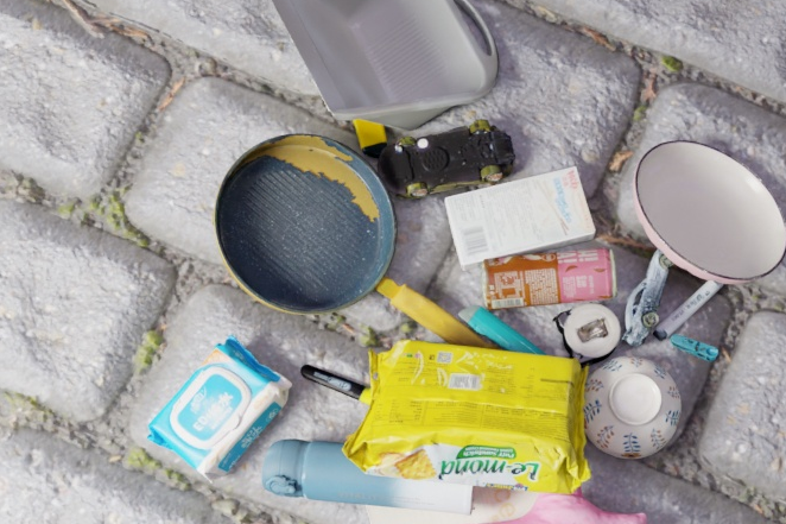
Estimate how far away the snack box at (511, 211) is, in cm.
123.7
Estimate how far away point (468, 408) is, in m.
1.088
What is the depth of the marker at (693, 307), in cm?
122.7
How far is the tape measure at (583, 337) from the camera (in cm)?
120.6
